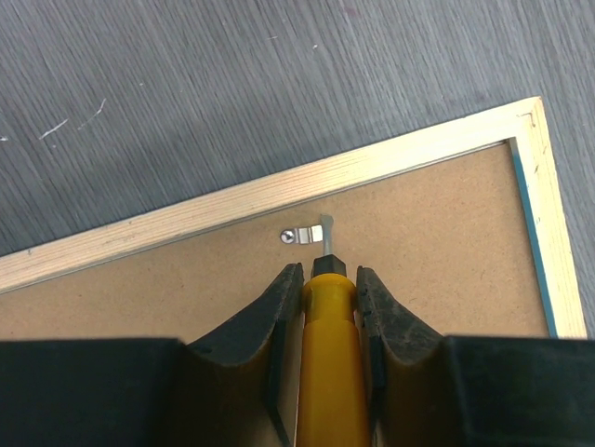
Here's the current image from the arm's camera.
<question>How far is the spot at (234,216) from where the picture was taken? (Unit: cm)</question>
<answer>I'd say 18.5 centimetres.</answer>
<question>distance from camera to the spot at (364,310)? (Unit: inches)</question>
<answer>Roughly 4.0 inches from the viewpoint.</answer>
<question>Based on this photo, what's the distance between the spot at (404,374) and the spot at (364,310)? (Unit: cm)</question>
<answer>Somewhere around 4.9 centimetres.</answer>
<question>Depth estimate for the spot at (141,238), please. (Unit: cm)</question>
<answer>Approximately 19.0 centimetres.</answer>
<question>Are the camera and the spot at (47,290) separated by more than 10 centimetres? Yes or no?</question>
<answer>Yes.</answer>
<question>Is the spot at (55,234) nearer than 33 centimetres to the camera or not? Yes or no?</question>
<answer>Yes.</answer>
